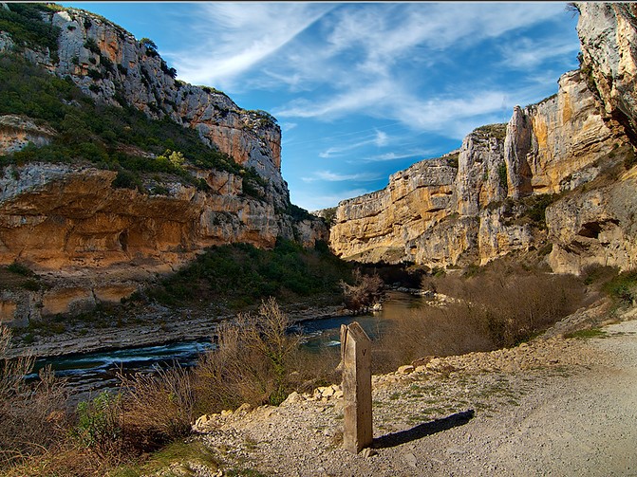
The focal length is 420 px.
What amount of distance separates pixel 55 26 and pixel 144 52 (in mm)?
11830

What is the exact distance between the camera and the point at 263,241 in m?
49.9

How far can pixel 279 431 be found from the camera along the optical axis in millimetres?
6874

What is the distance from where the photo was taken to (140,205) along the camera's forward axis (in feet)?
103

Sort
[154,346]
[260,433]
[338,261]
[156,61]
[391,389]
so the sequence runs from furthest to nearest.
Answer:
[338,261] → [156,61] → [154,346] → [391,389] → [260,433]

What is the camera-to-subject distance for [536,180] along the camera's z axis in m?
48.8

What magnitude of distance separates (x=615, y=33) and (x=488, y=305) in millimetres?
12881

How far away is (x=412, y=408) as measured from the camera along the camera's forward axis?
23.8ft

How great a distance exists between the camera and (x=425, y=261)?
215 feet

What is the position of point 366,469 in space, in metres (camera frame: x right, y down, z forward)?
(0.60, 2.87, 5.16)

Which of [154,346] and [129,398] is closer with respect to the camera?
[129,398]

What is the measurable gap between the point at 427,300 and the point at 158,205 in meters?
26.3

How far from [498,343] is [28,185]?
26.0m

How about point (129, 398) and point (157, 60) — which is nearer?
point (129, 398)

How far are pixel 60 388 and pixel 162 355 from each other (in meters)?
13.4

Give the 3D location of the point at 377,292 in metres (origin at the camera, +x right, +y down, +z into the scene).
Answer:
(6.58, 6.06, 46.57)

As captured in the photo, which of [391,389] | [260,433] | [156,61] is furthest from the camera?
[156,61]

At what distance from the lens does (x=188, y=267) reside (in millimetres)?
35924

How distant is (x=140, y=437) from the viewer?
670 cm

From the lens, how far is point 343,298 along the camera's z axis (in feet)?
139

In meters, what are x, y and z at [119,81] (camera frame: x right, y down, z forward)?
(-20.64, -16.32, 43.07)

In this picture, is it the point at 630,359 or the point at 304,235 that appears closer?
the point at 630,359

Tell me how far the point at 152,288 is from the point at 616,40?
30.6 meters
